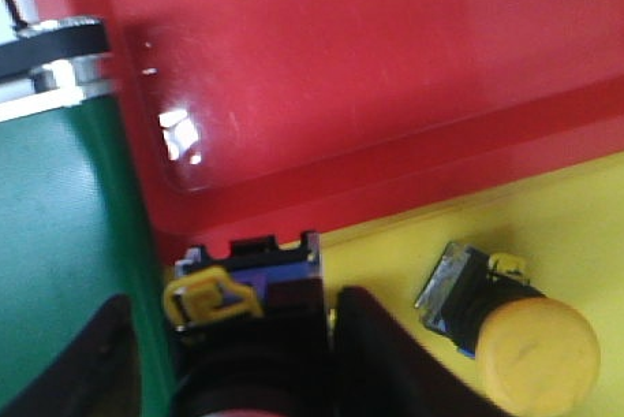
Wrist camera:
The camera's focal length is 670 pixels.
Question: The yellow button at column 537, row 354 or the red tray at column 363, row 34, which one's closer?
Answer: yellow button

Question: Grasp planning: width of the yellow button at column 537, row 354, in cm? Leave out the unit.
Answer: 3.7

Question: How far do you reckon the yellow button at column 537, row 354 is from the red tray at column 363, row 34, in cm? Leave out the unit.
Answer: 13.6

